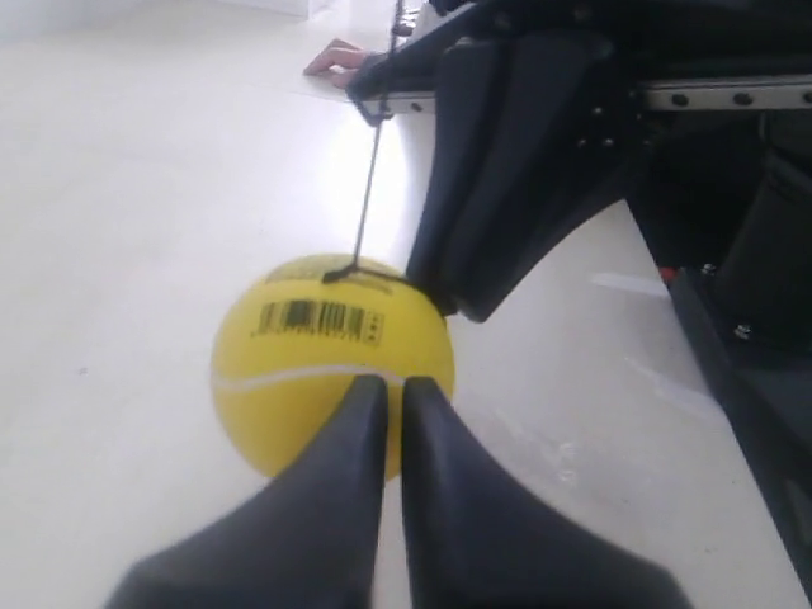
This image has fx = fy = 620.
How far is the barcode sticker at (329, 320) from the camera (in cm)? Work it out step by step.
Real span ≈ 2.4 cm
Edges: (261, 314), (382, 326)
Span in pixels = √((382 - 261)² + (326 - 314)²) = 122 px
Depth = focal length × real span / span in pixels = 620 × 2.4 / 122 = 12.2 cm
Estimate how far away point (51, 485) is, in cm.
26.1
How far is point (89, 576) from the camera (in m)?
0.23
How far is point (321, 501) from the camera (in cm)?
7.2
